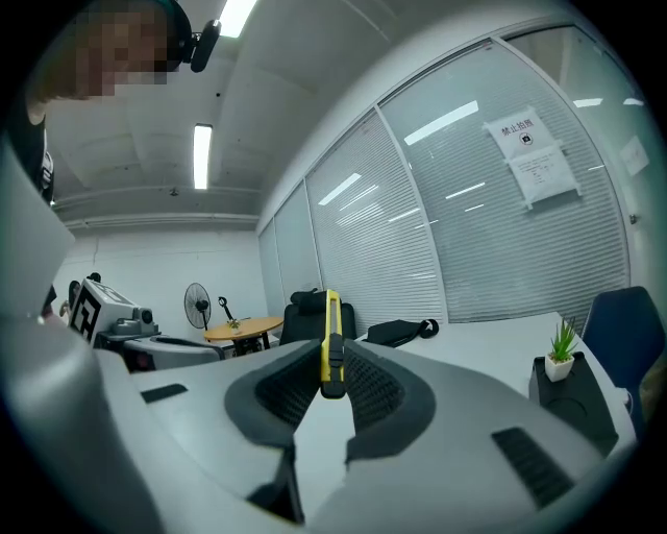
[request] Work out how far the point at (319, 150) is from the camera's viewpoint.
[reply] Its depth is about 144.7 centimetres.
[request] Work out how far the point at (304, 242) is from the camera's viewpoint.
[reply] Its depth is about 176.8 centimetres.
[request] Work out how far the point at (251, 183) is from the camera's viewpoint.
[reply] Its depth is about 302.7 centimetres.
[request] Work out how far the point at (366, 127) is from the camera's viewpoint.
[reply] Its depth is about 101.3 centimetres.
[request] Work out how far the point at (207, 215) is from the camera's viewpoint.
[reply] Its depth is about 234.5 centimetres.
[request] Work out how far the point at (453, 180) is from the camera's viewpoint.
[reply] Its depth is about 65.1 centimetres.
